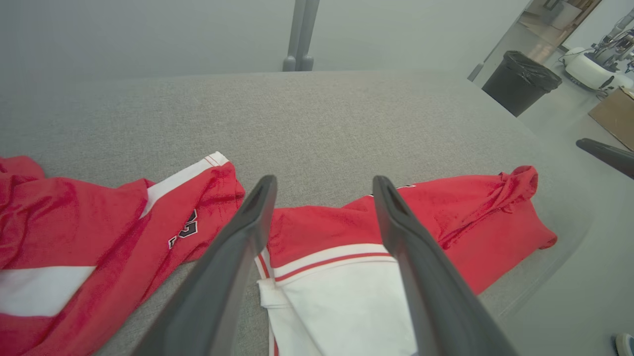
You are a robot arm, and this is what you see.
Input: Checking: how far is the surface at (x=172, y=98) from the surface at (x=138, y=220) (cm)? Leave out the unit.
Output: 20
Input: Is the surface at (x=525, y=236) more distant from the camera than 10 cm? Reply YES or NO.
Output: YES
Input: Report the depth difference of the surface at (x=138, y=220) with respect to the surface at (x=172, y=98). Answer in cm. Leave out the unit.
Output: -13
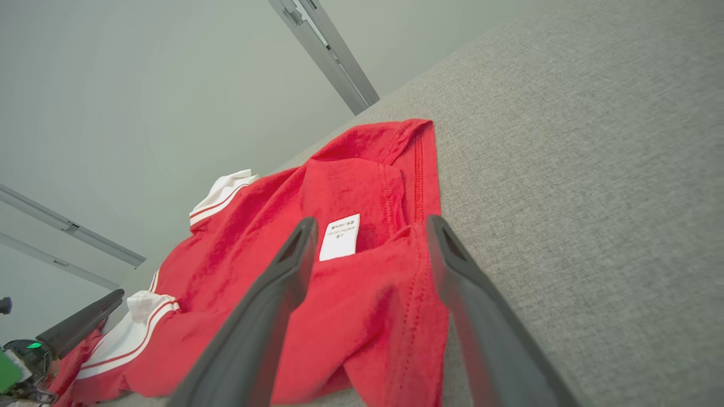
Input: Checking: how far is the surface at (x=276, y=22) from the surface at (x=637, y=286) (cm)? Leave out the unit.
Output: 67
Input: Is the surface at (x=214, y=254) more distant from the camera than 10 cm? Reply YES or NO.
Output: YES
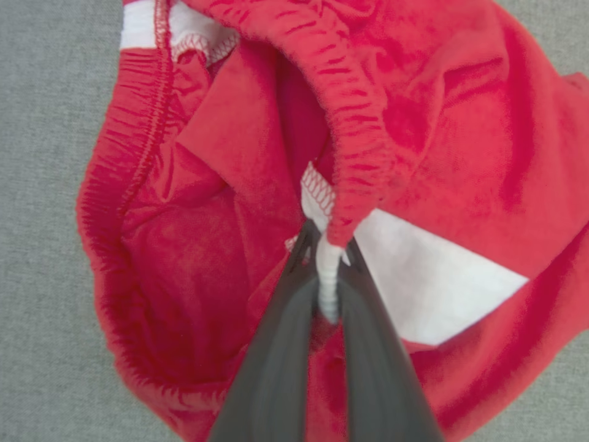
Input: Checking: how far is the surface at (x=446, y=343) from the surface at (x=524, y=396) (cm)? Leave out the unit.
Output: 7
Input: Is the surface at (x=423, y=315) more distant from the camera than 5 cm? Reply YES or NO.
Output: YES
